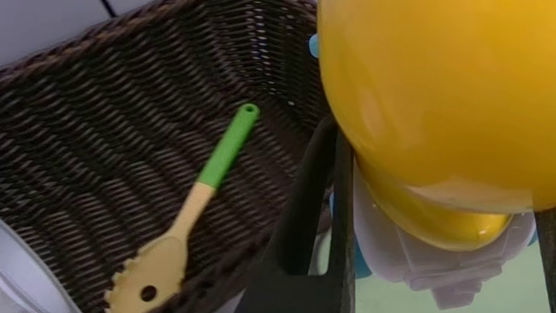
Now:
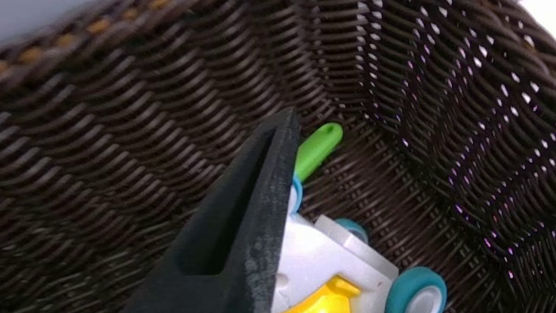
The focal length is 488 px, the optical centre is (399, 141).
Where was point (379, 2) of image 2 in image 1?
[259, 17]
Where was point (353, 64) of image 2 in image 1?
[251, 56]
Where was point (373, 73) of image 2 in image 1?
[266, 61]
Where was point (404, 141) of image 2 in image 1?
[289, 101]
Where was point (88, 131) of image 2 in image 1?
[96, 95]
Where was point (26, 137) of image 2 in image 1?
[63, 97]
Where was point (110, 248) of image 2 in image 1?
[109, 176]
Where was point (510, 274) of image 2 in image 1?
hidden
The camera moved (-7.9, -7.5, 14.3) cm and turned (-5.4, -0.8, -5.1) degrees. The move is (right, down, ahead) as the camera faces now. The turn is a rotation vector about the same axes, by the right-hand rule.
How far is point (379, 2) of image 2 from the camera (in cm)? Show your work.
Match in image 1: (259, 17)
Lens distortion: small
With the camera's turn undone = (259, 17) rotated by (5.4, 0.8, 5.1) degrees = (276, -45)
Shift in x = 276 - 379 = -103 px
Pixels from centre = 276 - 399 = -123 px
Depth = (focal length * move right - pixels from centre * move ahead) / shift = (488 * (-7.9) - (-123) * 14.3) / (-103) = (-3855.2 - (-1758.9)) / (-103) = -2096.3 / (-103) = 20.4 cm
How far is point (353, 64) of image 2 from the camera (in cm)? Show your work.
Match in image 1: (251, 56)
Lens distortion: small
With the camera's turn undone = (251, 56) rotated by (5.4, 0.8, 5.1) degrees = (266, -5)
Shift in x = 266 - 353 = -87 px
Pixels from centre = 266 - 399 = -133 px
Depth = (focal length * move right - pixels from centre * move ahead) / shift = (488 * (-7.9) - (-133) * 14.3) / (-87) = (-3855.2 - (-1901.9)) / (-87) = -1953.3 / (-87) = 22.5 cm
